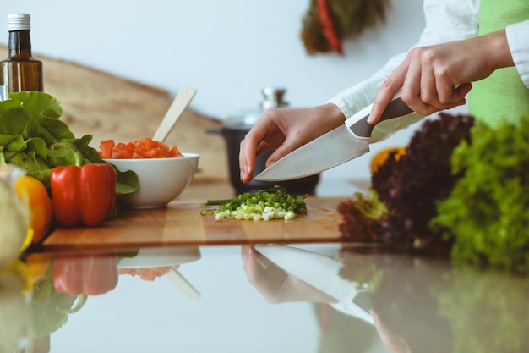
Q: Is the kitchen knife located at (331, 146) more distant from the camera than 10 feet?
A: No.
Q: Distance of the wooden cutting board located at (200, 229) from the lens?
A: 4.8 feet.
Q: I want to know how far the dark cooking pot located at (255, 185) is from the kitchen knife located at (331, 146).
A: 2.3 feet.
